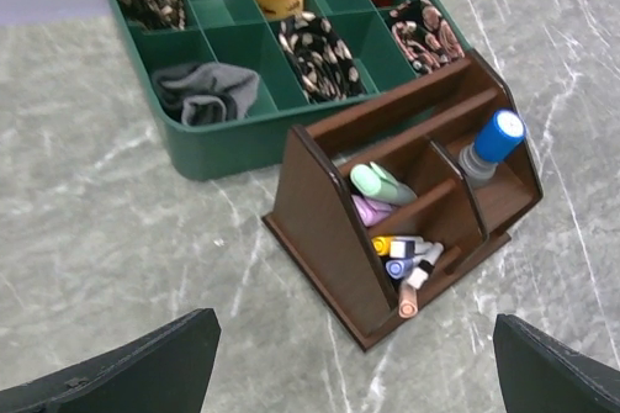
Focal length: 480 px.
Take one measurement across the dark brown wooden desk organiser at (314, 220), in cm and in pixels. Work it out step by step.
Real span ≈ 22.2 cm
Opposite edges: (298, 264), (512, 100)
Span in pixels = sqrt((512 - 298)^2 + (264 - 100)^2) = 270 px
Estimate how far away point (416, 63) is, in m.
0.469
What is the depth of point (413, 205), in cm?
35.5
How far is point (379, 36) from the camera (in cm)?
49.5
